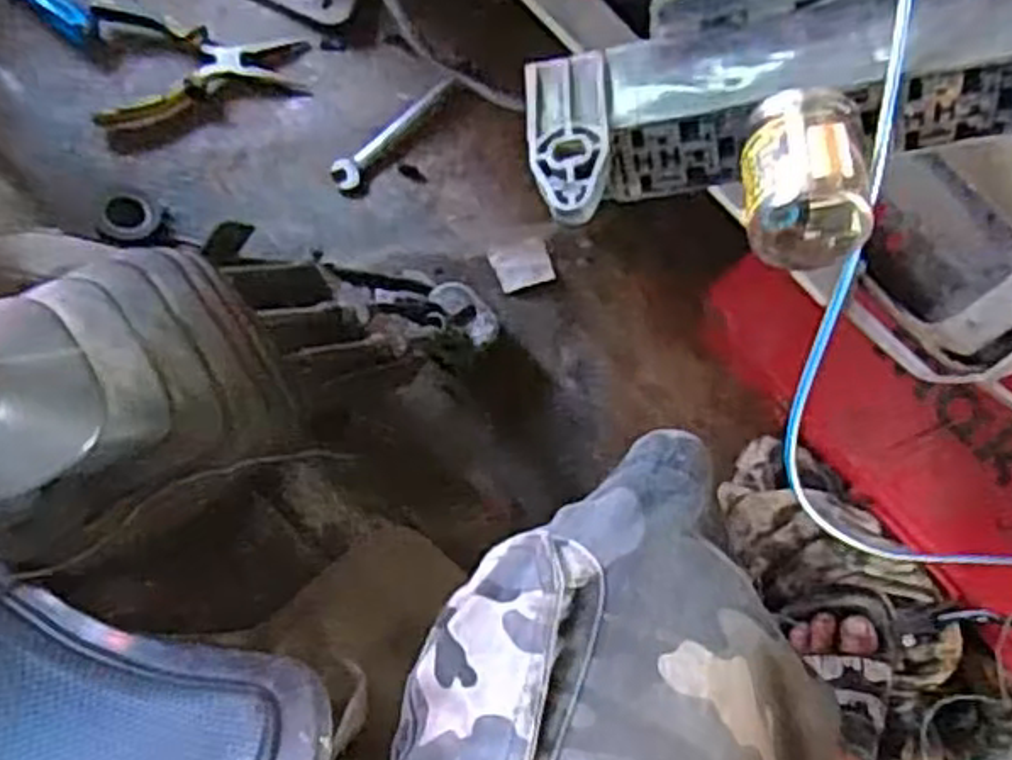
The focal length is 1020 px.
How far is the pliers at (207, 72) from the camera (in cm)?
90.2
